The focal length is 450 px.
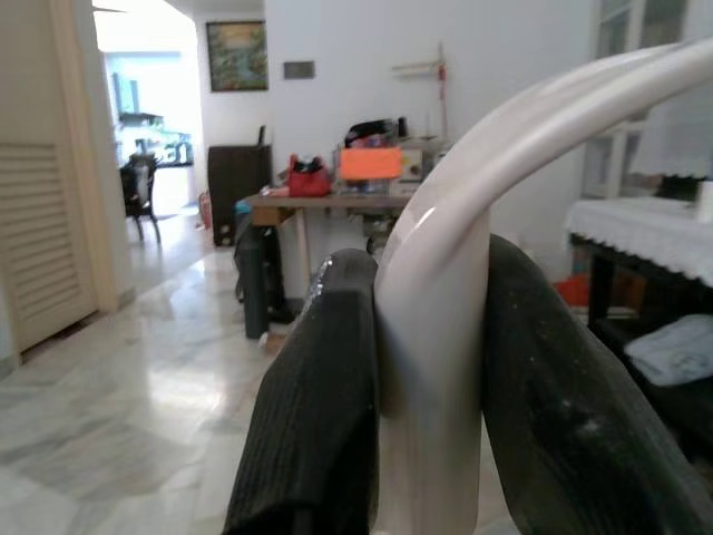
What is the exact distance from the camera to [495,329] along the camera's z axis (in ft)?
0.228

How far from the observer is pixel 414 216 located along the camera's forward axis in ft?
0.225

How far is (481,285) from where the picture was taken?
72mm

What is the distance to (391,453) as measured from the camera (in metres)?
0.086

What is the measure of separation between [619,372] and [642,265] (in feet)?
4.253

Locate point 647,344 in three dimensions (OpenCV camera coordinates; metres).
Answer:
(0.622, 0.178, 0.955)

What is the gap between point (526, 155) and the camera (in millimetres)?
60

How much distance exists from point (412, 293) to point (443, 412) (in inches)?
0.98

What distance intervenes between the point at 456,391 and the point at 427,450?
0.048 feet

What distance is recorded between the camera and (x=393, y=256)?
70 millimetres

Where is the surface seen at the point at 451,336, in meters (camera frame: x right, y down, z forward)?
(0.015, 0.012, 0.072)

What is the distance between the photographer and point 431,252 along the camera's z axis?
0.066m

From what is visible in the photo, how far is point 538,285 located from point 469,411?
0.087ft

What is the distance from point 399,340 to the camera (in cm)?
7.4

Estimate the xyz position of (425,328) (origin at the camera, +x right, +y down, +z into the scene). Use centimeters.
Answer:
(1.1, 1.1, 7.2)

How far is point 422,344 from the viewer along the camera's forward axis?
2.87 inches

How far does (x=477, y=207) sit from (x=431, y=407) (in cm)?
3.6

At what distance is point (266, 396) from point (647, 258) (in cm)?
130.3
